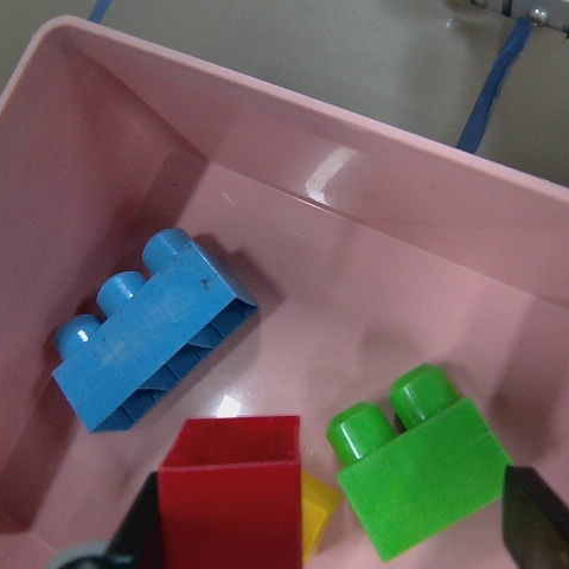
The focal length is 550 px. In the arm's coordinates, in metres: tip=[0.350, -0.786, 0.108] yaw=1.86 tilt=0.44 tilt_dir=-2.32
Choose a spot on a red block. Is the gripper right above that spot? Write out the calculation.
Red block: at (230, 471)
Spot straight below the gripper: (338, 482)
Offset right in the picture ~ -0.017 m
Offset up in the picture ~ 0.006 m
Picture right, in the arm's axes = (cos(yaw), sin(yaw)) = (cos(1.86), sin(1.86)) = (-0.285, 0.958)
Picture up, in the arm's axes = (-sin(yaw), cos(yaw)) = (-0.958, -0.285)
Move = offset right * picture right + offset up * picture up = -0.017 * (-0.285, 0.958) + 0.006 * (-0.958, -0.285) = (-0.001, -0.018) m
New position = tip + move = (0.350, -0.786) + (-0.001, -0.018) = (0.349, -0.804) m
Distance to move = sqrt((-0.001)**2 + (-0.018)**2) = 0.018 m
Lined up (within 0.02 m)? 0.018 < 0.02, so yes
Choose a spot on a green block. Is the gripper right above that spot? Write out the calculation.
Green block: at (415, 483)
Spot straight below the gripper: (338, 482)
Offset right in the picture ~ 0.019 m
Offset up in the picture ~ -0.005 m
Picture right, in the arm's axes = (cos(yaw), sin(yaw)) = (cos(1.86), sin(1.86)) = (-0.285, 0.958)
Picture up, in the arm's axes = (-sin(yaw), cos(yaw)) = (-0.958, -0.285)
Move = offset right * picture right + offset up * picture up = 0.019 * (-0.285, 0.958) + (-0.005) * (-0.958, -0.285) = (-0.001, 0.020) m
New position = tip + move = (0.350, -0.786) + (-0.001, 0.020) = (0.349, -0.766) m
Distance to move = sqrt((-0.001)**2 + 0.020**2) = 0.02002 m
Lined up (within 0.02 m)? 0.02002 >= 0.02, so no
